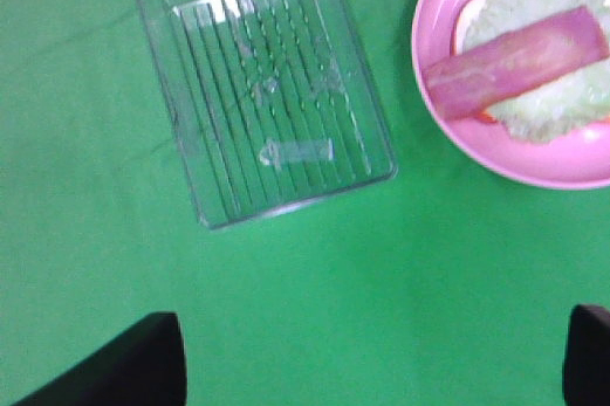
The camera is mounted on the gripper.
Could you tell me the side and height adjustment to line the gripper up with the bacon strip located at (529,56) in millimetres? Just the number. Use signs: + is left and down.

(-113, -22)

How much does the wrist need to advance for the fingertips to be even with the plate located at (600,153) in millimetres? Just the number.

297

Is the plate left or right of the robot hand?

right

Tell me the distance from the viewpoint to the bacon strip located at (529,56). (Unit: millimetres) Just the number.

400

